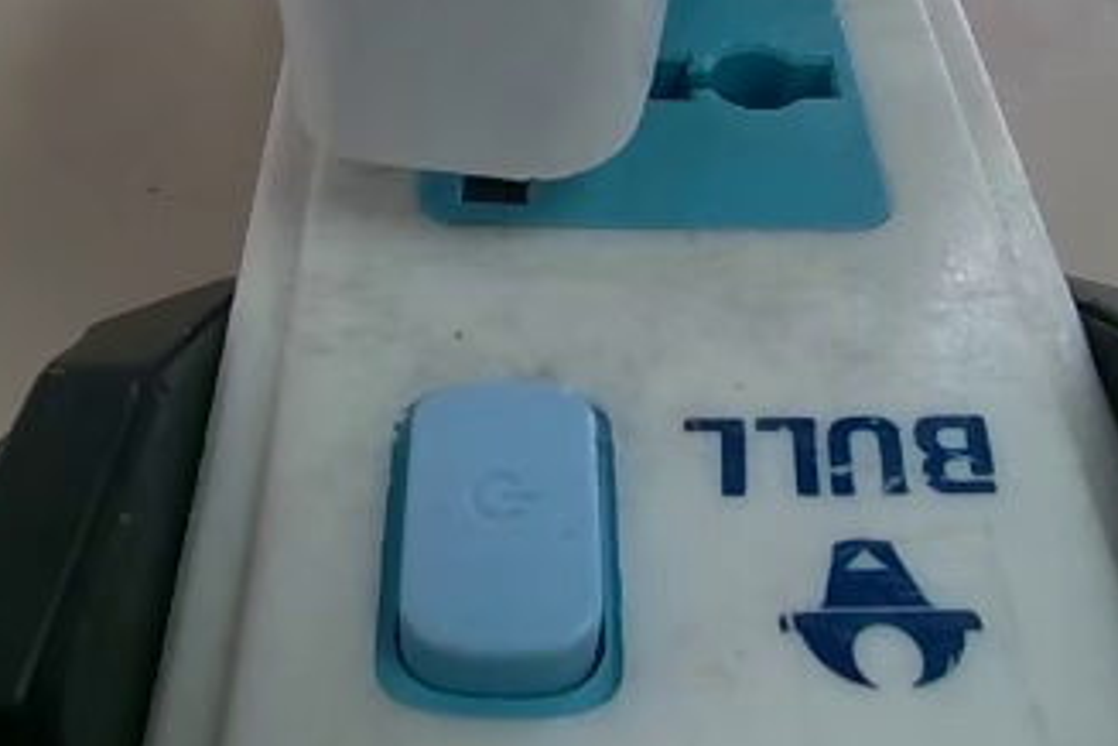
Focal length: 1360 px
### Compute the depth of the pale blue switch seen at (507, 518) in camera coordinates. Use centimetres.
around 7.5 centimetres

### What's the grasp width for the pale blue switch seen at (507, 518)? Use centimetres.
around 1.1 centimetres

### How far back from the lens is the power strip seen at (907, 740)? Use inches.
around 2.7 inches

